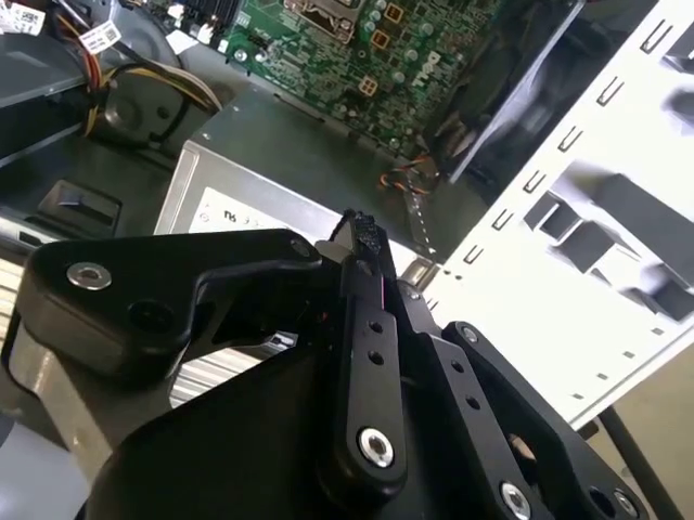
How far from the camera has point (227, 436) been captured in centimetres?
6.2

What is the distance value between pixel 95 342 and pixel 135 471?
22mm

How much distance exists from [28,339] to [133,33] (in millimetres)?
320

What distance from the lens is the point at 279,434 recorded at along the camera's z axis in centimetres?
6.6

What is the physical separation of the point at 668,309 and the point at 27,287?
50.4 centimetres

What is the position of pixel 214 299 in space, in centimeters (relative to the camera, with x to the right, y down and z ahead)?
(-2.7, 0.8, 8.9)

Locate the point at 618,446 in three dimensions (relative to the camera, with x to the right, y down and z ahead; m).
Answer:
(0.931, 0.641, 1.449)

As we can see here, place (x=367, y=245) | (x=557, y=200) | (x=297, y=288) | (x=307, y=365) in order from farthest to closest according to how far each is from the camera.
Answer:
1. (x=557, y=200)
2. (x=367, y=245)
3. (x=297, y=288)
4. (x=307, y=365)

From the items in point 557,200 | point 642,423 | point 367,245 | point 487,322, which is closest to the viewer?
point 367,245

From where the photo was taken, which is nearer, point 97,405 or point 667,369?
point 97,405

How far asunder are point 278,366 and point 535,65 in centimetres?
17.2

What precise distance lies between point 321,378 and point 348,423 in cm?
1.8

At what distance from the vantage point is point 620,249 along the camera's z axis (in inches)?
15.22

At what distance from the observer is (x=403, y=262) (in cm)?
23.3

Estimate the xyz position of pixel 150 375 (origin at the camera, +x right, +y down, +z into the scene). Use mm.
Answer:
(-31, 18, 67)

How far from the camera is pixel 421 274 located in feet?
0.760

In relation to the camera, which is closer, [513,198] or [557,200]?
[513,198]

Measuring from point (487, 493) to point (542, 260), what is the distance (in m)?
0.392

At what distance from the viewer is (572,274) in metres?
0.423

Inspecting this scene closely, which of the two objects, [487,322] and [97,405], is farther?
[487,322]

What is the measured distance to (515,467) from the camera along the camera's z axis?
0.231 feet

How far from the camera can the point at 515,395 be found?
0.097 metres

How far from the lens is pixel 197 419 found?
0.062 metres
